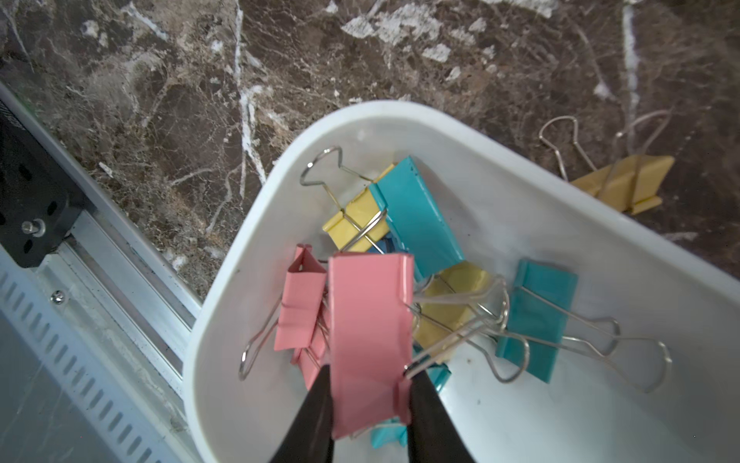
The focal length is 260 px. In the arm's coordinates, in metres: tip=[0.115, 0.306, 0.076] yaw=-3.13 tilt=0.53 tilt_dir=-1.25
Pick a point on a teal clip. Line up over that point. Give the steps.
Teal clip: at (420, 230)
Spot straight below the gripper: (368, 380)
Error right in the picture ≈ 0.019 m
Error up in the picture ≈ 0.053 m
Picture right, in the arm's axes = (cos(yaw), sin(yaw)) = (cos(-3.13), sin(-3.13)) = (-1.000, -0.012)
Picture up, in the arm's axes = (-sin(yaw), cos(yaw)) = (0.012, -1.000)
Move = error right · picture right + error up · picture up = 0.019 · (-1.000, -0.012) + 0.053 · (0.012, -1.000) = (-0.018, -0.053) m
New position = tip + move = (0.115, 0.306) + (-0.018, -0.053) = (0.097, 0.253) m
Distance to move = √((-0.018)² + (-0.053)²) = 0.056 m
Lined up already (within 0.02 m)? 0.056 ≥ 0.02, so no
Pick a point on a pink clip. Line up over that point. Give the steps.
Pink clip: at (371, 372)
Spot straight below the gripper: (368, 380)
Error right in the picture ≈ 0.003 m
Error up in the picture ≈ 0.011 m
Picture right, in the arm's axes = (cos(yaw), sin(yaw)) = (cos(-3.13), sin(-3.13)) = (-1.000, -0.012)
Picture up, in the arm's axes = (-sin(yaw), cos(yaw)) = (0.012, -1.000)
Move = error right · picture right + error up · picture up = 0.003 · (-1.000, -0.012) + 0.011 · (0.012, -1.000) = (-0.003, -0.011) m
New position = tip + move = (0.115, 0.306) + (-0.003, -0.011) = (0.112, 0.295) m
Distance to move = √((-0.003)² + (-0.011)²) = 0.011 m
Lined up already (within 0.02 m)? 0.011 < 0.02, so yes
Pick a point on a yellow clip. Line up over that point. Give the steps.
Yellow clip: at (360, 209)
Spot straight below the gripper: (368, 380)
Error right in the picture ≈ -0.012 m
Error up in the picture ≈ 0.063 m
Picture right, in the arm's axes = (cos(yaw), sin(yaw)) = (cos(-3.13), sin(-3.13)) = (-1.000, -0.012)
Picture up, in the arm's axes = (-sin(yaw), cos(yaw)) = (0.012, -1.000)
Move = error right · picture right + error up · picture up = -0.012 · (-1.000, -0.012) + 0.063 · (0.012, -1.000) = (0.013, -0.063) m
New position = tip + move = (0.115, 0.306) + (0.013, -0.063) = (0.128, 0.243) m
Distance to move = √(0.013² + (-0.063)²) = 0.064 m
Lined up already (within 0.02 m)? 0.064 ≥ 0.02, so no
